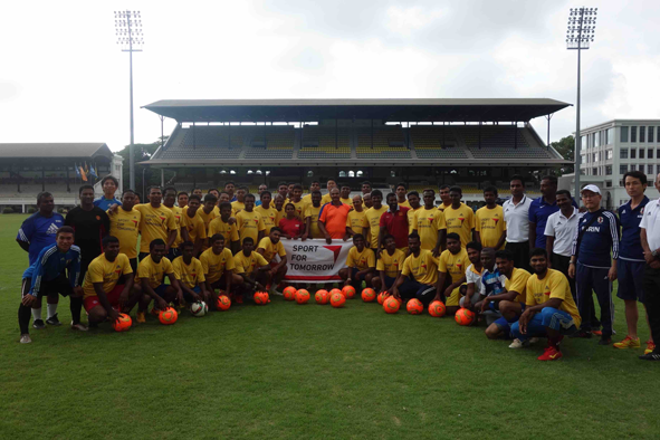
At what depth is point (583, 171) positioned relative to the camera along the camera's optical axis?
79.3m

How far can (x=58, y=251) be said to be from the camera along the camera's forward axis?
5.69m

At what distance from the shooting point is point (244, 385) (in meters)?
4.16

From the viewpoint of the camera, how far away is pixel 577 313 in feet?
17.1

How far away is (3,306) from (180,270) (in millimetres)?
3222

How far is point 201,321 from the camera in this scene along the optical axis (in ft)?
21.8

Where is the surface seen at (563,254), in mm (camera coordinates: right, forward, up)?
(3221, 6159, -470)

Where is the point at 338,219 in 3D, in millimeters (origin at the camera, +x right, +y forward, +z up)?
(177, 8917, 11)

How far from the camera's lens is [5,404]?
3.76m

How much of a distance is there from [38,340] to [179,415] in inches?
128

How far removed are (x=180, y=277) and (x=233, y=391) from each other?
3309 millimetres

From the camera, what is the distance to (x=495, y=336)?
5.71 metres

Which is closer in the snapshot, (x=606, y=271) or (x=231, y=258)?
(x=606, y=271)

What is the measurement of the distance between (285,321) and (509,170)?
128ft

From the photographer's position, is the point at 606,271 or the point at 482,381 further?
the point at 606,271

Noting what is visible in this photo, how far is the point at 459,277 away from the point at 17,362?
5.92 metres

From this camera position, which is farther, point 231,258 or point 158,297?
point 231,258

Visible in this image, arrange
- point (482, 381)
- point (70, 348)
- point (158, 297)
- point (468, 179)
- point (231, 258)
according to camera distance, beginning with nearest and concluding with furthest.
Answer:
point (482, 381)
point (70, 348)
point (158, 297)
point (231, 258)
point (468, 179)

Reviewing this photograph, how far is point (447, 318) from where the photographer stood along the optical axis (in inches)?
266

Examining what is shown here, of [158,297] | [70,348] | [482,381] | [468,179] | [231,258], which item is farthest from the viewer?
[468,179]

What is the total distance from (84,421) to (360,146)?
38.9 metres

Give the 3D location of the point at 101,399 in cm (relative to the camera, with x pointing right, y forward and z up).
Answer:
(-202, 388, -158)

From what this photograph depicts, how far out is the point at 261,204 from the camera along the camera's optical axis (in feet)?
29.0
